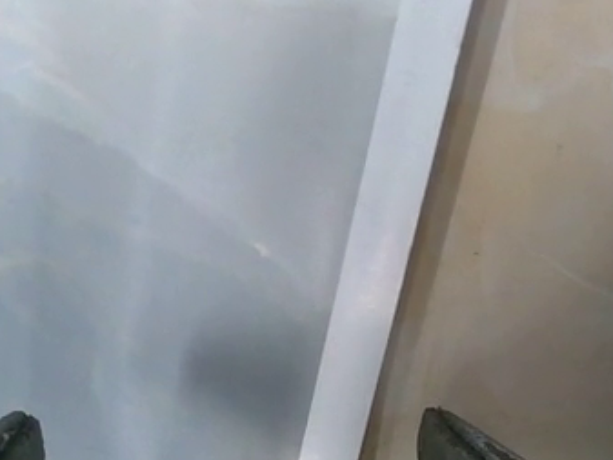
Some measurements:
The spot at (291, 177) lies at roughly 0.157 m from the camera.
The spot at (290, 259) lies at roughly 0.158 m from the camera.
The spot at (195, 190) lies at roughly 0.166 m from the camera.
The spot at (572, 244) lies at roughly 0.138 m from the camera.
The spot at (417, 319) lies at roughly 0.149 m from the camera.
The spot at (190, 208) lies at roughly 0.167 m from the camera.
